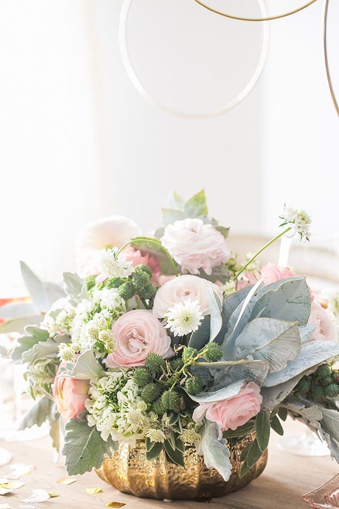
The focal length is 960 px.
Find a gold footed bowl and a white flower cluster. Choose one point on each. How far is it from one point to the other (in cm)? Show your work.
Gold footed bowl: pixel (175, 475), depth ≈ 93.9 cm
White flower cluster: pixel (117, 408), depth ≈ 90.3 cm
Offset in the image plane ≈ 9.1 cm
Depth offset = 93.9 − 90.3 = 3.6 cm
Total distance = √(offset in the image plane² + depth offset²) = √(9.1² + 3.6²) = 9.8 cm
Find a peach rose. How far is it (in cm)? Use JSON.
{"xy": [183, 293], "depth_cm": 94.9}
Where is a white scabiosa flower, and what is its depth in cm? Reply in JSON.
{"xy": [184, 317], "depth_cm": 88.6}
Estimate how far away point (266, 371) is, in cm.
87.2
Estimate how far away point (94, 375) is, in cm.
93.1
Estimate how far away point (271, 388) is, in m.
0.90
